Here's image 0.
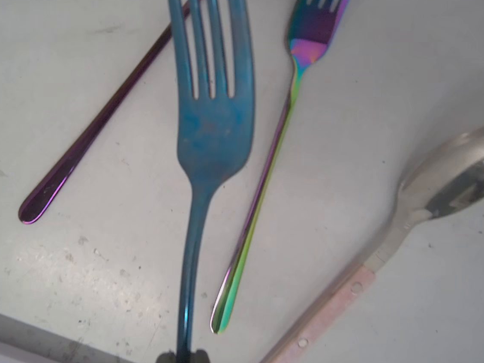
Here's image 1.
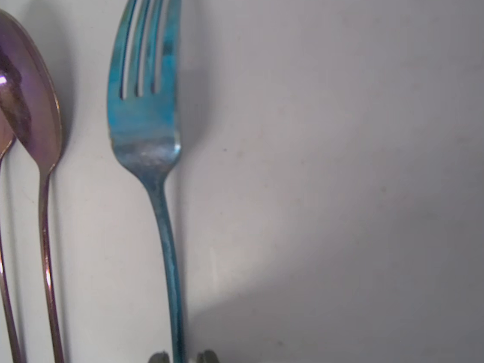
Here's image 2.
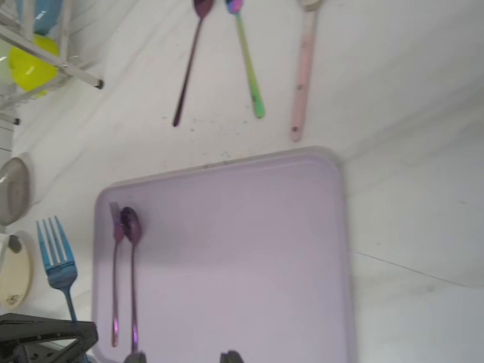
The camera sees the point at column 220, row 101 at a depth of 415 mm.
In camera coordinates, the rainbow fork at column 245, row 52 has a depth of 412 mm.
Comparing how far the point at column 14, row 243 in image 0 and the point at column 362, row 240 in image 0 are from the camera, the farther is the point at column 362, row 240 in image 0.
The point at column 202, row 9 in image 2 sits 448 mm from the camera.
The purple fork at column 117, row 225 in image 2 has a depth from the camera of 444 mm.
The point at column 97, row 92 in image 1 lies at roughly 103 mm from the camera.
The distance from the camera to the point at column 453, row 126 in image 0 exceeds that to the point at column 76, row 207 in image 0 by 42 mm.
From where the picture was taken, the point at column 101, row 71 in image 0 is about 139 mm away.
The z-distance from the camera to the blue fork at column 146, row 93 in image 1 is 76 mm.
